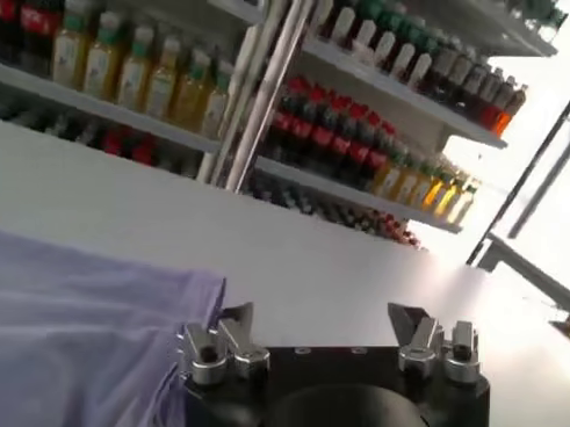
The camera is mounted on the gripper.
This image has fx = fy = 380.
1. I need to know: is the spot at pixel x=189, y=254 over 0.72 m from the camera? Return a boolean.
false
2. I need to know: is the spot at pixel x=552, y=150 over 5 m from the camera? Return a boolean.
false
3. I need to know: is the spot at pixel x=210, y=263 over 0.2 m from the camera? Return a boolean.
true
